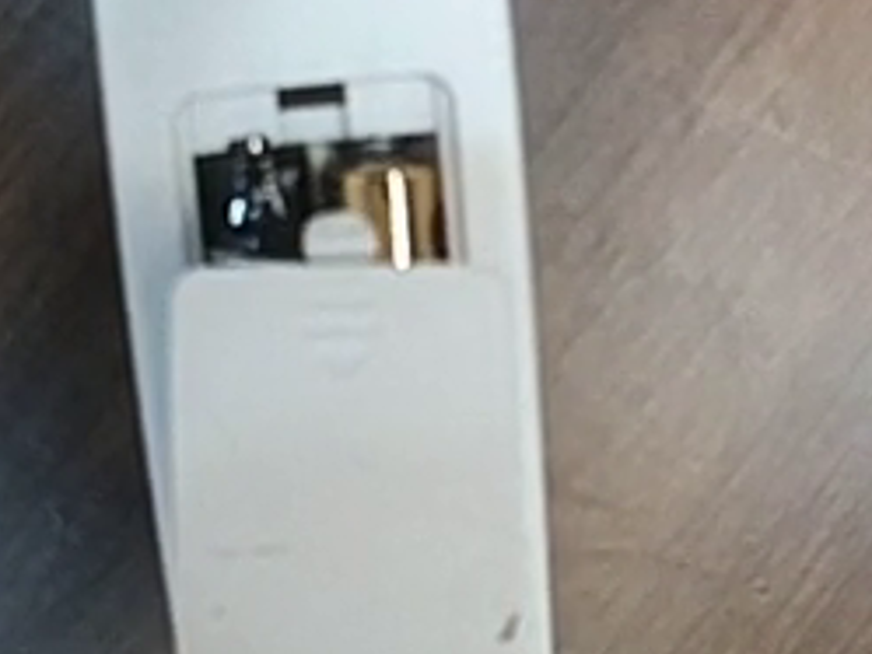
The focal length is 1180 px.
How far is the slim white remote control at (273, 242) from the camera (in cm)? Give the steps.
Actual size ≈ 3.5 cm
Edges: (120, 255), (528, 221)
Size in pixels = √((528 − 120)² + (255 − 221)²) = 409 px
Depth = focal length × actual size ÷ size in pixels = 1180 × 3.5 ÷ 409 = 10.1 cm
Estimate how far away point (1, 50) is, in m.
0.116
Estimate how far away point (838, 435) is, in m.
0.127
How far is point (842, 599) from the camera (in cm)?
13.1
